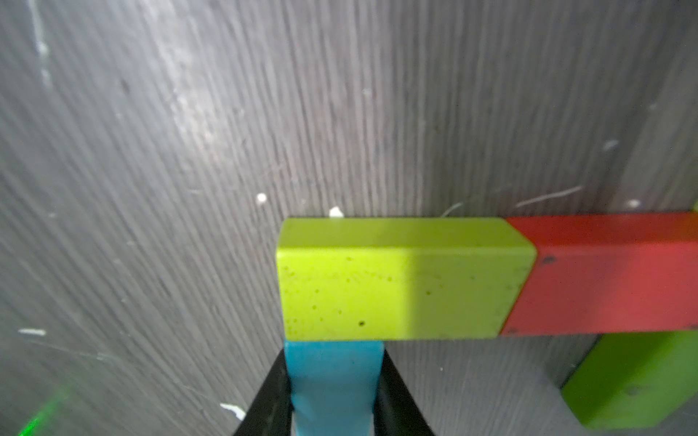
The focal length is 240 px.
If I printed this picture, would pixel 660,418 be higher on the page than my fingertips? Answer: No.
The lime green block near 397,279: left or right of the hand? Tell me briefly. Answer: Right, that's it.
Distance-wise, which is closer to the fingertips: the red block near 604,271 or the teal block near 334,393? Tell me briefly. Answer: I'd say the teal block.
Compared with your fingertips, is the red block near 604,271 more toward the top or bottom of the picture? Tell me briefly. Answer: The red block near 604,271 is closer to the top edge than the fingertips.
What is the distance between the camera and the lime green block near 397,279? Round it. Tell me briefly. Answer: It's about 6 centimeters away.
